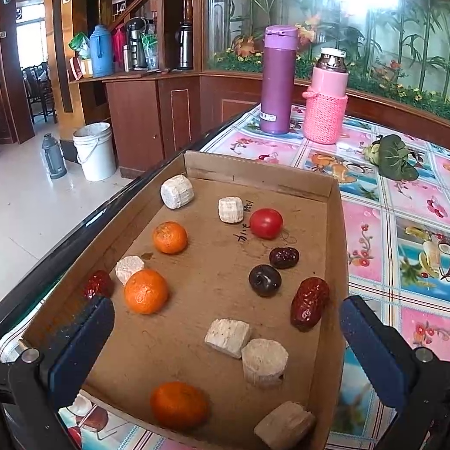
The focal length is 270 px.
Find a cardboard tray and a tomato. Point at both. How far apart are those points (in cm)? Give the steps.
Cardboard tray: at (147, 352), depth ≈ 17.5 cm
Tomato: at (266, 220), depth ≈ 26.0 cm
Difference in the image plane ≈ 13.8 cm
Depth difference = 26.0 - 17.5 = 8.5 cm
Total distance = √(difference in the image plane² + depth difference²) = √(13.8² + 8.5²) = 16.2 cm
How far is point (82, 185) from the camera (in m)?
1.809
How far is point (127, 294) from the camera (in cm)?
19.0
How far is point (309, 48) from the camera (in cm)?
113.7
